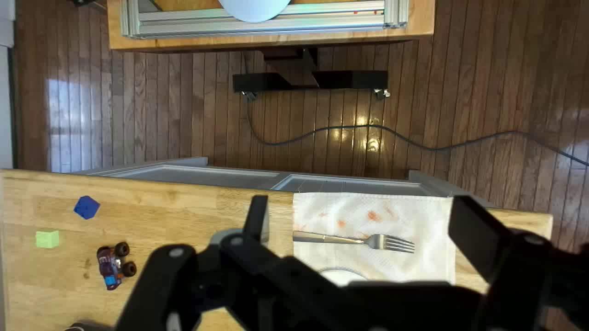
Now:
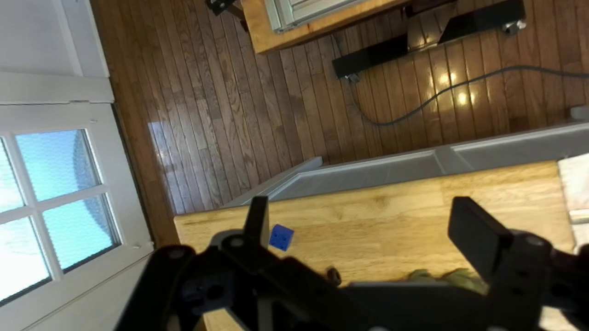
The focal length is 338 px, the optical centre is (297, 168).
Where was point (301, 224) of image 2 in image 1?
[107, 199]
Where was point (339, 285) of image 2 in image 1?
[124, 257]
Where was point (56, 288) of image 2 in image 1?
out of view
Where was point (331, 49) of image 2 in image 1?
[239, 65]
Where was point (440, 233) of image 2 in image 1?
[209, 230]
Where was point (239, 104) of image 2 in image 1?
[143, 88]
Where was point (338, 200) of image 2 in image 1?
[141, 187]
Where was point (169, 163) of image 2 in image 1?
[57, 125]
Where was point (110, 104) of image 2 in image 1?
[8, 48]
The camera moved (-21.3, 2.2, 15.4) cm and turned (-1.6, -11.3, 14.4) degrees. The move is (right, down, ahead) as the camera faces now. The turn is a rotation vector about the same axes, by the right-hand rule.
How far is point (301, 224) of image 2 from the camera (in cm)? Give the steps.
Match in image 1: (107, 199)
Lens distortion: small
With the camera's turn undone = (107, 199) rotated by (1.6, 11.3, -14.4) degrees = (198, 222)
Parallax in x = 198 - 301 = -103 px
Pixels from centre = 198 - 297 = -99 px
Depth = (focal length · move right - pixels from centre · move ahead) / parallax = (338 · (-21.3) - (-99) · 15.4) / (-103) = (-7199.4 - (-1524.6)) / (-103) = -5674.8 / (-103) = 55.1 cm
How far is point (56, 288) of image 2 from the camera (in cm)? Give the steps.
Match in image 1: out of view, so can't triangulate
Depth ≈ 134.1 cm
